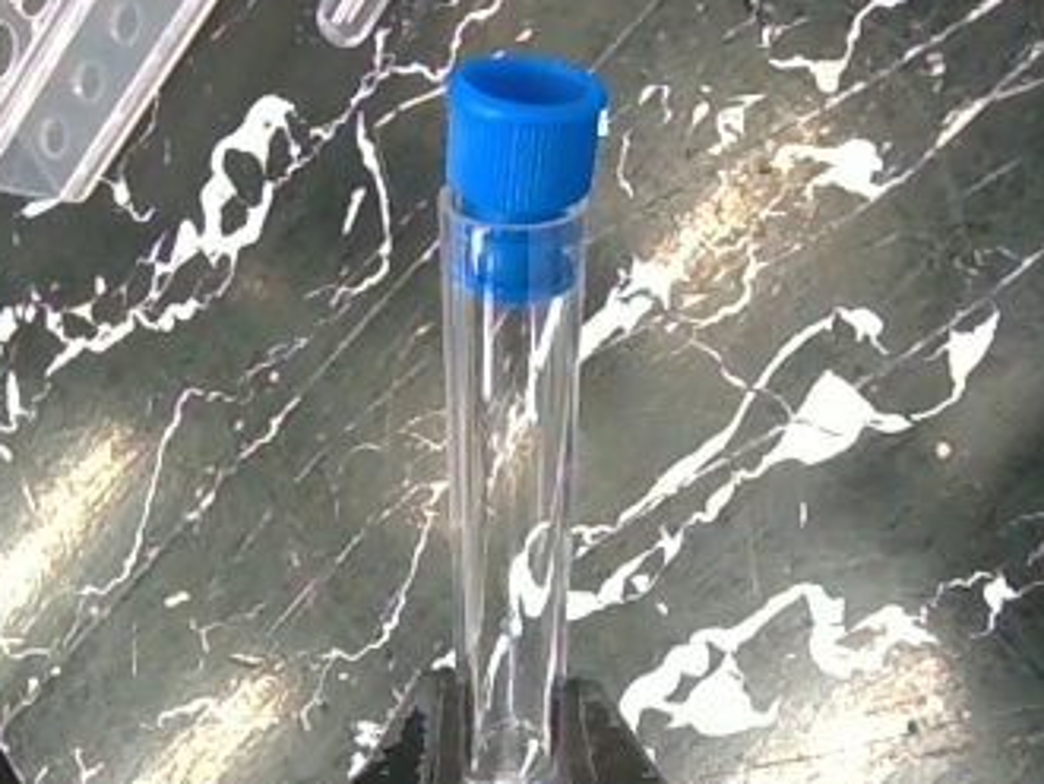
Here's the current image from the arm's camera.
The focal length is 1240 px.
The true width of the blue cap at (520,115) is 1.2 centimetres.
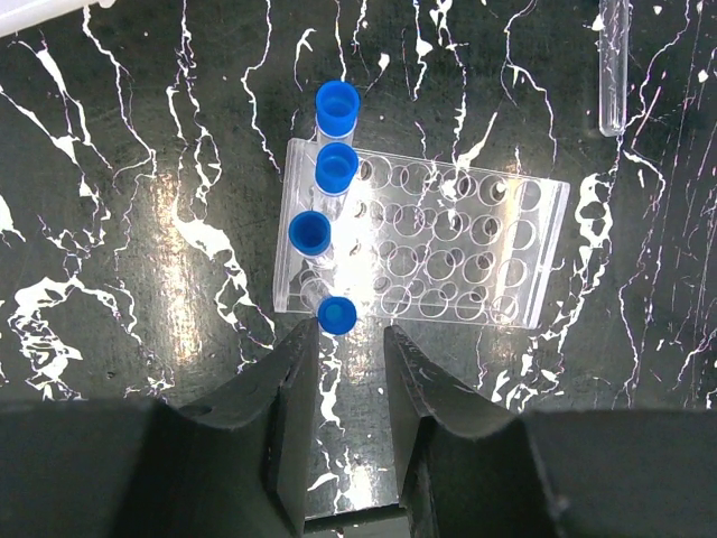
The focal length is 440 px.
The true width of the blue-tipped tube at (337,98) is 1.2 centimetres.
